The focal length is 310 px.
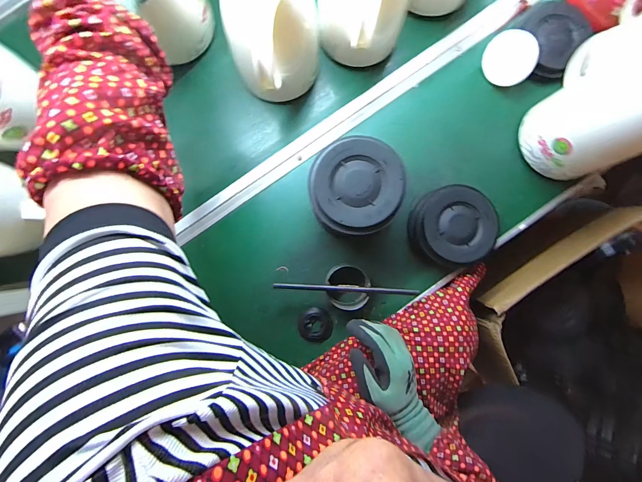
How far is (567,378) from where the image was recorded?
76.2cm

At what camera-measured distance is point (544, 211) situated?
59.8cm

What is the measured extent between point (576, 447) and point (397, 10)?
76.6cm

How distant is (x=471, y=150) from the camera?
1.893ft

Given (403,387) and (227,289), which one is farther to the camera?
(227,289)

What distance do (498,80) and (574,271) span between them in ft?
1.706

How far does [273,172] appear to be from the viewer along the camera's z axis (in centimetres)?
58.4

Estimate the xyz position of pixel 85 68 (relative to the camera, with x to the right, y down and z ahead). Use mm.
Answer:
(-209, -153, 272)

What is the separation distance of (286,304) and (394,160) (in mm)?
320

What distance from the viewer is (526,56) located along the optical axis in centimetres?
54.2

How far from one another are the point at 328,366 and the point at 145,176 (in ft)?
1.301

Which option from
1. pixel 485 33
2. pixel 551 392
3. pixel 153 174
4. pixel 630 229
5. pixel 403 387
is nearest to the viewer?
pixel 153 174

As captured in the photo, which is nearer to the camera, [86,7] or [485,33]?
[86,7]

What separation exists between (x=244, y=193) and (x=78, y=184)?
0.346 metres

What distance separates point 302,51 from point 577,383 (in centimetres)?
98.4

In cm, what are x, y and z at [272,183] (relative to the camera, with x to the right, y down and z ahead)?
(-9.3, -11.0, 58.3)

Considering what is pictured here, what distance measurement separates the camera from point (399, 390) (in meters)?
0.412

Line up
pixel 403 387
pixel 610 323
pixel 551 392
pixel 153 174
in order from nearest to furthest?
pixel 153 174 → pixel 403 387 → pixel 551 392 → pixel 610 323

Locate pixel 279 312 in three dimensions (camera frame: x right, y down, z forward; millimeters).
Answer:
(-77, 134, 568)

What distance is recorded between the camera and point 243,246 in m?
0.576

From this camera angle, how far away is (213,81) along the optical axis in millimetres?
586

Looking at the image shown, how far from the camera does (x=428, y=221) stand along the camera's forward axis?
20.94 inches

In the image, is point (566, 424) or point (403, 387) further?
point (566, 424)
